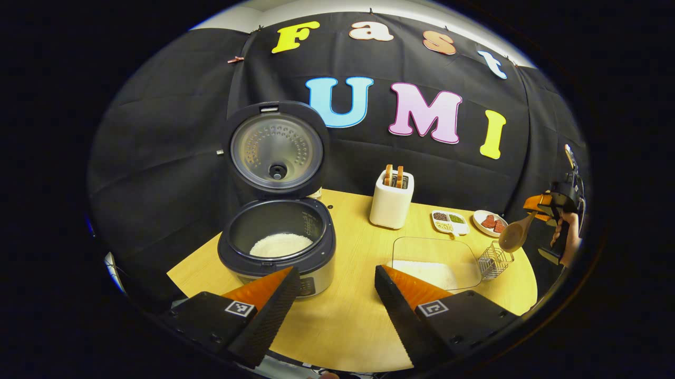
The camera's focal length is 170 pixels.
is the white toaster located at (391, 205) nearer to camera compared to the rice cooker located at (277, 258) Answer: No.
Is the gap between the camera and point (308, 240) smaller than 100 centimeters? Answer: Yes.
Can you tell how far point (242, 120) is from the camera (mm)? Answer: ~259 millimeters.
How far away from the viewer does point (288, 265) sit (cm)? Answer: ~23.4 centimeters.
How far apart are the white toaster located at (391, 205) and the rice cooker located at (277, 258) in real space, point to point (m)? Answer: ~0.385 meters.
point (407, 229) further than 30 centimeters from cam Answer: Yes.
